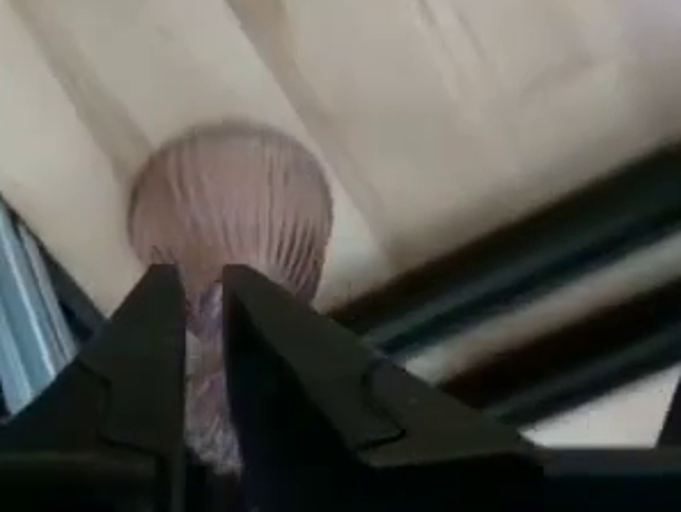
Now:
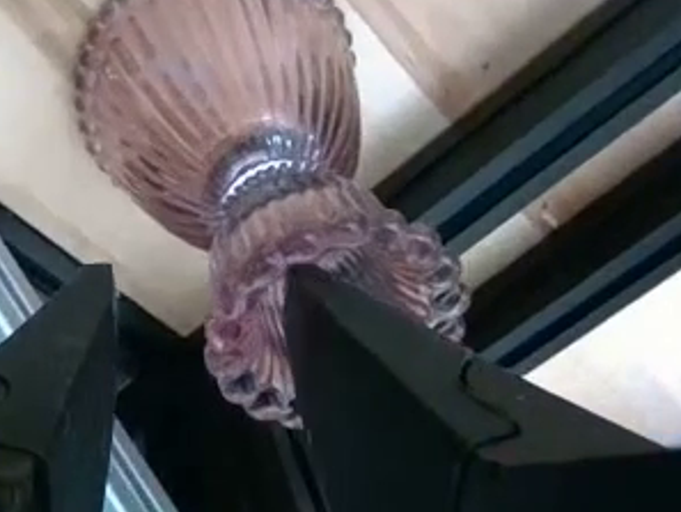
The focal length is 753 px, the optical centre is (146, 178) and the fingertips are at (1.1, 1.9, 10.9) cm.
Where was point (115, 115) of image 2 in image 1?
[155, 229]
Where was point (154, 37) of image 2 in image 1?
[191, 181]
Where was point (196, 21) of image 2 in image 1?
[222, 178]
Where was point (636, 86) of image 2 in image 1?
[529, 280]
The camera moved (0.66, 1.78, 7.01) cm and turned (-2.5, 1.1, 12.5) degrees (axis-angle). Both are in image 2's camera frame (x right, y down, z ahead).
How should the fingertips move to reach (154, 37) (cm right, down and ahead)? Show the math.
In image 1: (191, 181)
Lens distortion: small
Without the rotation = (191, 181) rotated by (2.5, -1.1, -12.5) degrees = (173, 140)
Disparity in y = 140 - 37 = 103 px
Pixels from centre = 140 - 178 = -38 px
Depth = (focal length · move down - pixels from centre · move ahead) / disparity = (753 · 1.78 - (-38) · 7.01) / 103 = (1340.34 - (-266.38)) / 103 = 1606.72 / 103 = 15.6 cm
Right of the camera = (x - centre x) · depth / focal length = (154 - 146) · 15.6 / 753 = 0.2 cm
Down from the camera = (y - centre y) · depth / focal length = (37 - 178) · 15.6 / 753 = -2.9 cm
Offset = (right, down, depth) - fingertips = (0.2, -2.9, 15.6) - (1.1, 1.9, 10.9) = (-0.9, -4.8, 4.7) cm
Between the fingers? no
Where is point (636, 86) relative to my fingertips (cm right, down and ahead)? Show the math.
In image 1: (529, 280)
Lens distortion: small
Without the rotation = (529, 280) rotated by (2.5, -1.1, -12.5) degrees = (519, 164)
Disparity in x = 519 - 636 = -117 px
Pixels from centre = 519 - 146 = 373 px
Depth = (focal length · move right - pixels from centre · move ahead) / disparity = (753 · 0.66 - 373 · 7.01) / (-117) = (496.98 - 2614.73) / (-117) = -2117.75 / (-117) = 18.1 cm
Right of the camera ≈ 12.0 cm
Down from the camera ≈ -2.2 cm
Offset = (right, down, depth) - fingertips = (12.0, -2.2, 18.1) - (1.1, 1.9, 10.9) = (10.9, -4.1, 7.2) cm
Between the fingers? no
